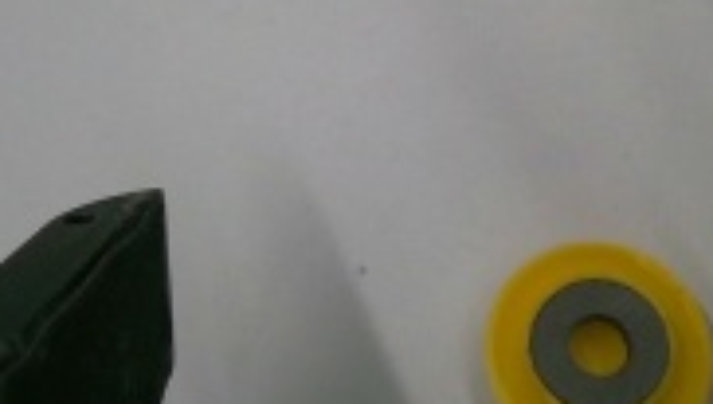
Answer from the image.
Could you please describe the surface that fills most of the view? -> It is a plain, pale grey or white surface.
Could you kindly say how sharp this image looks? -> Somewhat soft and blurry
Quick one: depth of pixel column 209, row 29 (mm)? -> 147mm
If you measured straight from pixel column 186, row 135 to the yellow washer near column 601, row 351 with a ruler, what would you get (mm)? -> 73mm
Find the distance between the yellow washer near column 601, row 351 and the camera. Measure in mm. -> 114mm
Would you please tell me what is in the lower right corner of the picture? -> A round yellow object with a grey ring
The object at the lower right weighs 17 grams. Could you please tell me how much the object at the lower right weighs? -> 17 grams
